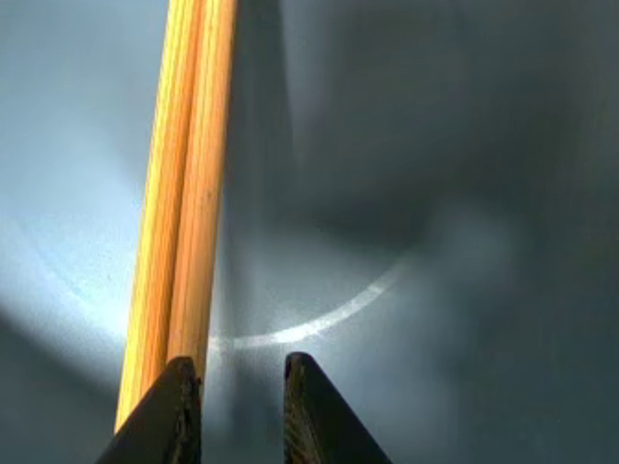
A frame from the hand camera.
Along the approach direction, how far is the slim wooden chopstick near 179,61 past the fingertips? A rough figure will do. 0.04 m
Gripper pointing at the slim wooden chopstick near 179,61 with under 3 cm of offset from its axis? no
